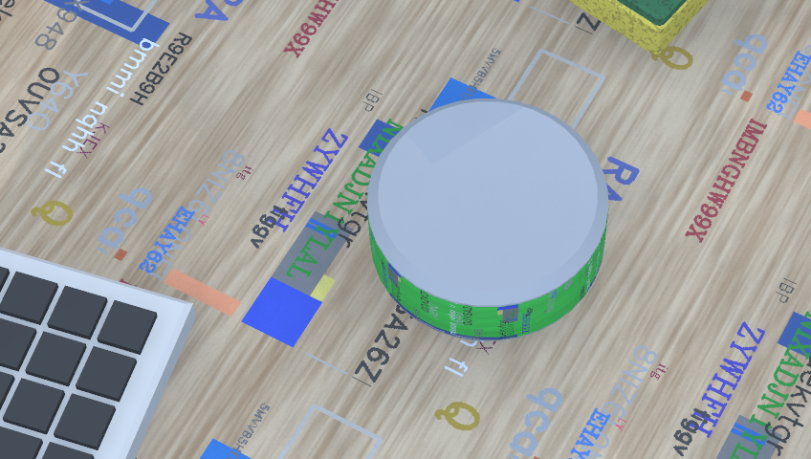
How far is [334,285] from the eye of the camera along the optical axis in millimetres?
740

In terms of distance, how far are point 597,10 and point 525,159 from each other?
3.69 inches

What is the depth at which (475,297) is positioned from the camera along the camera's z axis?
2.291ft

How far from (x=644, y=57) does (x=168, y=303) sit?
8.18 inches

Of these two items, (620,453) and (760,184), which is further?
(760,184)

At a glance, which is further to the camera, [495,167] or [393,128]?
[393,128]

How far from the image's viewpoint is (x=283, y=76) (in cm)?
78.6

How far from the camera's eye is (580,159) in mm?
722

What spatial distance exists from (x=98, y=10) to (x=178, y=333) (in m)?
0.155

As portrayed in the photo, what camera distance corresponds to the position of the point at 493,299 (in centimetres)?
69.8

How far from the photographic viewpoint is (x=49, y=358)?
0.710 m

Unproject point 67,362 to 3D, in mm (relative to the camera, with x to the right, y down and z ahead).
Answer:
(-117, 46, 708)

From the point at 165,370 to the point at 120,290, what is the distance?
3.5 centimetres

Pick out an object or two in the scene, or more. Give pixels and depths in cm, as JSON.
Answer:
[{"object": "can", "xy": [487, 219], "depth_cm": 71.1}]

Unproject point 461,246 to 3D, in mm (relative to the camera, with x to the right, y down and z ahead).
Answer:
(19, 6, 706)

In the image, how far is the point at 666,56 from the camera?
2.575 ft

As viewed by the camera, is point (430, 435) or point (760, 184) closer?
point (430, 435)

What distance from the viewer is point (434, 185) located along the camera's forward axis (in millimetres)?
718
